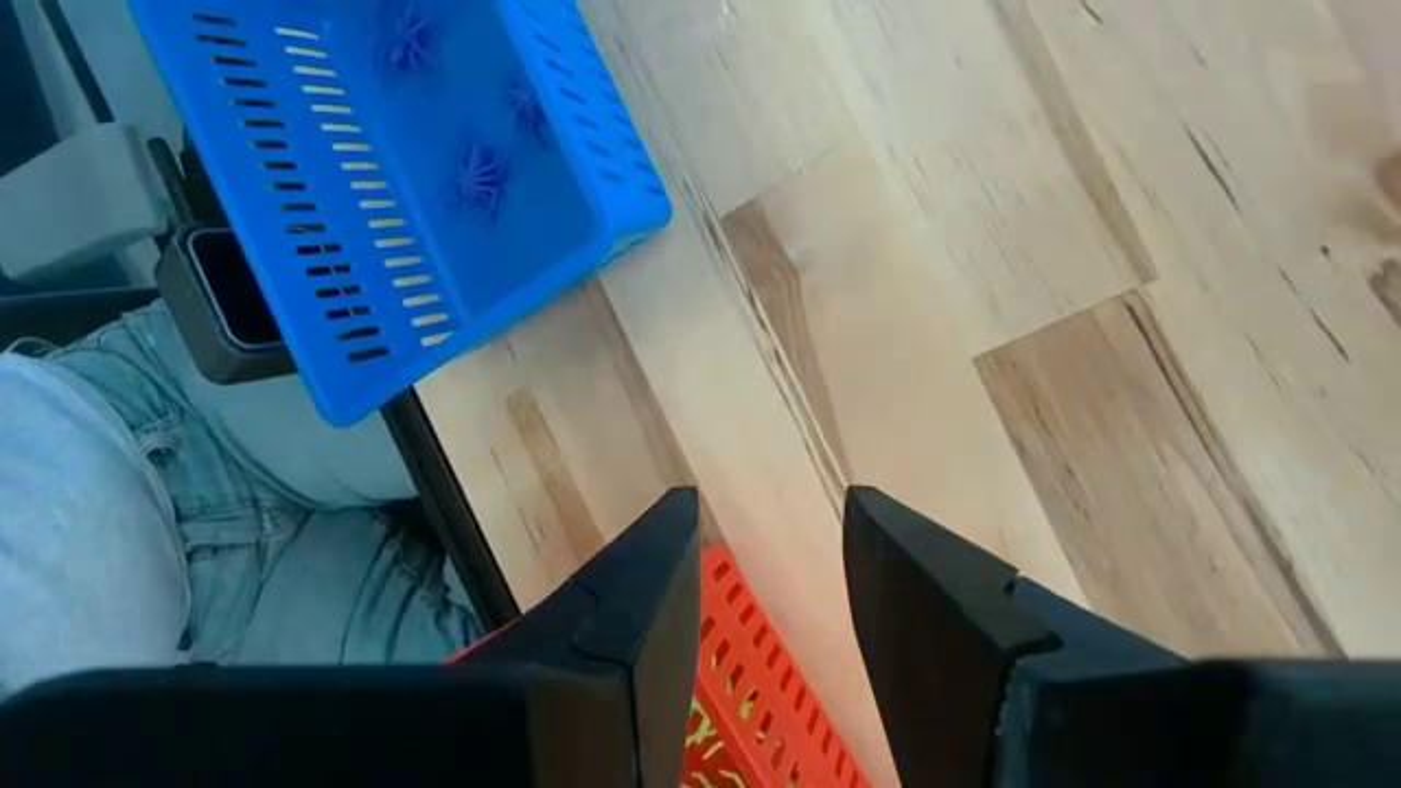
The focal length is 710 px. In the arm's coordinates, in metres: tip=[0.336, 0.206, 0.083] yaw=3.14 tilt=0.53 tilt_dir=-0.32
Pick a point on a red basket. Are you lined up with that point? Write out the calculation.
Red basket: at (767, 743)
Where the gripper would land: (919, 405)
Gap right in the picture ~ -0.022 m
Gap up in the picture ~ -0.080 m
Picture right, in the arm's axes = (cos(yaw), sin(yaw)) = (cos(3.14), sin(3.14)) = (-1.000, 0.002)
Picture up, in the arm's axes = (-sin(yaw), cos(yaw)) = (-0.002, -1.000)
Move = gap right * picture right + gap up * picture up = -0.022 * (-1.000, 0.002) + (-0.080) * (-0.002, -1.000) = (0.022, 0.080) m
New position = tip + move = (0.336, 0.206) + (0.022, 0.080) = (0.358, 0.286) m
Distance to move = sqrt(0.022**2 + 0.080**2) = 0.083 m
Lined up (within 0.02 m)? 0.083 >= 0.02, so no
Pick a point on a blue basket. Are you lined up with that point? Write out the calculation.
Blue basket: at (410, 123)
Where the gripper would land: (919, 405)
Gap right in the picture ~ -0.170 m
Gap up in the picture ~ 0.082 m
Picture right, in the arm's axes = (cos(yaw), sin(yaw)) = (cos(3.14), sin(3.14)) = (-1.000, 0.002)
Picture up, in the arm's axes = (-sin(yaw), cos(yaw)) = (-0.002, -1.000)
Move = gap right * picture right + gap up * picture up = -0.170 * (-1.000, 0.002) + 0.082 * (-0.002, -1.000) = (0.170, -0.082) m
New position = tip + move = (0.336, 0.206) + (0.170, -0.082) = (0.506, 0.124) m
Distance to move = sqrt(0.170**2 + (-0.082)**2) = 0.189 m
Lined up (within 0.02 m)? 0.189 >= 0.02, so no
